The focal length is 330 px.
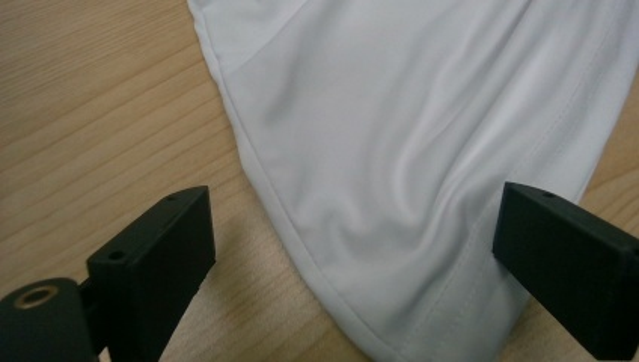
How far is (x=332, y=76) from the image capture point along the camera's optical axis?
0.130 m

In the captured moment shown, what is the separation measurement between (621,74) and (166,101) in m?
0.181

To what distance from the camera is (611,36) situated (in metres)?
0.135

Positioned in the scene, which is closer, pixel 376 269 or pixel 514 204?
pixel 514 204

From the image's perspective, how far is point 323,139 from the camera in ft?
0.394

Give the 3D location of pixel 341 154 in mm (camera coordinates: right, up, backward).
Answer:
(8, 10, -118)

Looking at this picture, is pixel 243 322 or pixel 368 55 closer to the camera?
pixel 243 322

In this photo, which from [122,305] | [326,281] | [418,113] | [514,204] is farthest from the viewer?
[418,113]

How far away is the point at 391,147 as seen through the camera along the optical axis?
0.391 feet

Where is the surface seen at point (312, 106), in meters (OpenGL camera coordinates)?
(-0.003, 0.029, -0.125)

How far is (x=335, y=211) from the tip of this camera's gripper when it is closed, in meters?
0.006

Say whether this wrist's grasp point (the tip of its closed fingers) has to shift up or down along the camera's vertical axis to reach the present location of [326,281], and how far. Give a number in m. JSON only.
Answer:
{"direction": "down", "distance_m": 0.024}

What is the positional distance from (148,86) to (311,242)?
92mm

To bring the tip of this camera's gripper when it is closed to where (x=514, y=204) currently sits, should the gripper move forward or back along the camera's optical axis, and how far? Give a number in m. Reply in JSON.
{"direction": "back", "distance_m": 0.031}

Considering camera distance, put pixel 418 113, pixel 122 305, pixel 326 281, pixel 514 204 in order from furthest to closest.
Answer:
1. pixel 418 113
2. pixel 326 281
3. pixel 514 204
4. pixel 122 305

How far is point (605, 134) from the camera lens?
0.119 metres

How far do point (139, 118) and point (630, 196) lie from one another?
18.0cm

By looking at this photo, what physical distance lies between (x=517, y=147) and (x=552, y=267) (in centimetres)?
6.0

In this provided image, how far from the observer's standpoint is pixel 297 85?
12.9 cm

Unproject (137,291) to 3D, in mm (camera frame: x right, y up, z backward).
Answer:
(-33, -20, -58)

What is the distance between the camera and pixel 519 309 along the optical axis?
0.319 feet

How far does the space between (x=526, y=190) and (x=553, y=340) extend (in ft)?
0.161

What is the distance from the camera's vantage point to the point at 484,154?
118 mm

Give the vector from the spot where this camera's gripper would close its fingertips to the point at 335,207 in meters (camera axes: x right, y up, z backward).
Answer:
(-0.004, -0.001, 0.002)

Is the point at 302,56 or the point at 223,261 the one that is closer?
the point at 223,261

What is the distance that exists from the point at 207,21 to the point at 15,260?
0.115 m

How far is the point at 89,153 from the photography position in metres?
0.122
